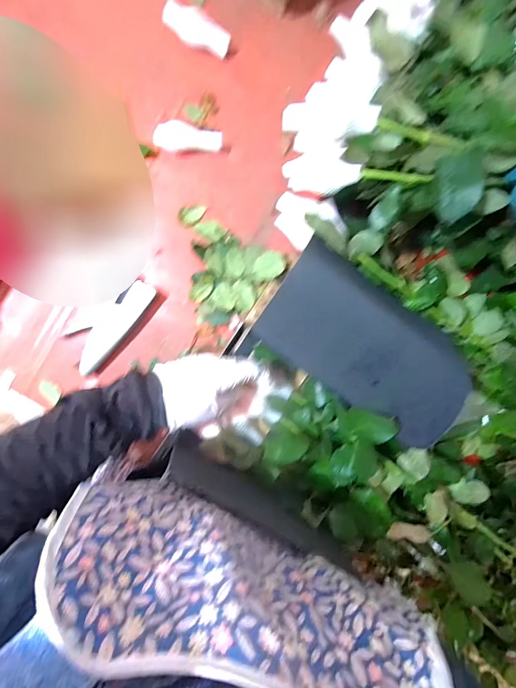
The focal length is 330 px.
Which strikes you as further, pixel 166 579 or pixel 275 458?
pixel 275 458

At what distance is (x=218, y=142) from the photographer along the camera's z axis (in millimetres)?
442

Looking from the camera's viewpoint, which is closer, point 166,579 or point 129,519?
point 166,579

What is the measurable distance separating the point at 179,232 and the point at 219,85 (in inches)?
8.04

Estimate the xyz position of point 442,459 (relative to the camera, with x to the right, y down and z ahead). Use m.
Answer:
(0.250, 0.157, 0.452)

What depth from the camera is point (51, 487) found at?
0.887 ft

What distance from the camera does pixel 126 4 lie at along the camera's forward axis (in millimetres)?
431

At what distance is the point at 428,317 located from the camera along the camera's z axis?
456mm

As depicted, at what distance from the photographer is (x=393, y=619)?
0.228 meters

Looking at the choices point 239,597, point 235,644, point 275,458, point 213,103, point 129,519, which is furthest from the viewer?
point 213,103

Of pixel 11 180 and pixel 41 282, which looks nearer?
pixel 11 180

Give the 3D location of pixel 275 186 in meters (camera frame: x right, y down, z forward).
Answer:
(0.025, -0.229, 0.483)

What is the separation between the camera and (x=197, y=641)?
6.49 inches

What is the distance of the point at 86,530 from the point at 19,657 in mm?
65

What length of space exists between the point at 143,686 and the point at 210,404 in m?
0.218

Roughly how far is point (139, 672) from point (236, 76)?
600 mm

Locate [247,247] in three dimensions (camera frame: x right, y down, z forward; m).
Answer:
(-0.015, -0.138, 0.478)

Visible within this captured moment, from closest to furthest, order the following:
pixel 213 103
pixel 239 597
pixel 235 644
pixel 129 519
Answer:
1. pixel 235 644
2. pixel 239 597
3. pixel 129 519
4. pixel 213 103

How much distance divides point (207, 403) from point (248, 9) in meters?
0.512

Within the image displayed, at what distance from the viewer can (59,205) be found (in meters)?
0.431

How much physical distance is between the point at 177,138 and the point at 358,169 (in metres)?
0.245

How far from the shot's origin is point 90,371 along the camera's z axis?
47.4 centimetres

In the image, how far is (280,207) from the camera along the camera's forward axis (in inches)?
18.52
